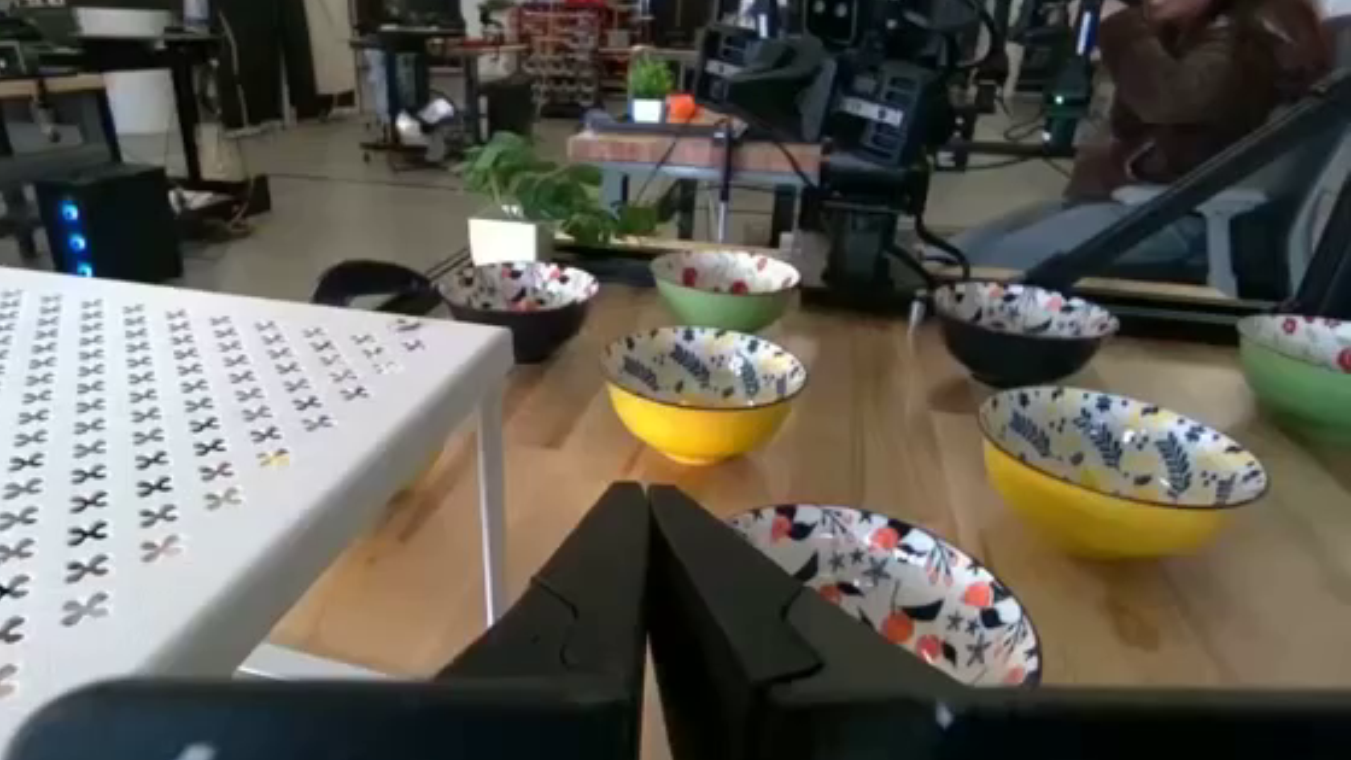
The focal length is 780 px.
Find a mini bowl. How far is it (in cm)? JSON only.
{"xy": [876, 563], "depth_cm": 31.4}
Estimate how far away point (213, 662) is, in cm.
12.0
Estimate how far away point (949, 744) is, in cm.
3.7
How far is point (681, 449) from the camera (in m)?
0.435
